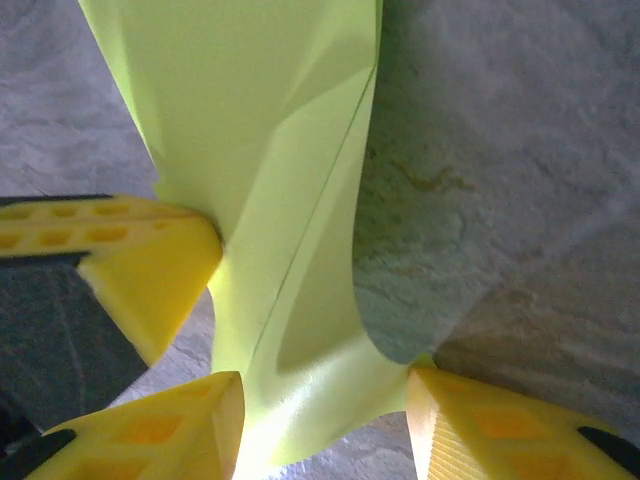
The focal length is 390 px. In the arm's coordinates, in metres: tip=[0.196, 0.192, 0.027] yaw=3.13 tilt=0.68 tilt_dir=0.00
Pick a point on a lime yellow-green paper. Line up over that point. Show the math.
Lime yellow-green paper: pixel (247, 94)
Going straight down, the gripper lands at: (356, 358)
Gap right in the picture ≈ -0.032 m
Gap up in the picture ≈ 0.064 m
Picture right, in the arm's axes = (cos(yaw), sin(yaw)) = (cos(3.13), sin(3.13)) = (-1.000, 0.012)
Picture up, in the arm's axes = (-sin(yaw), cos(yaw)) = (-0.012, -1.000)
Move = gap right · picture right + gap up · picture up = -0.032 · (-1.000, 0.012) + 0.064 · (-0.012, -1.000) = (0.031, -0.064) m
Goal = tip + move = (0.196, 0.192) + (0.031, -0.064) = (0.227, 0.128) m
Length of the move = √(0.031² + (-0.064)²) = 0.071 m
Lined up to begin with (within 0.02 m)? 0.071 ≥ 0.02, so no
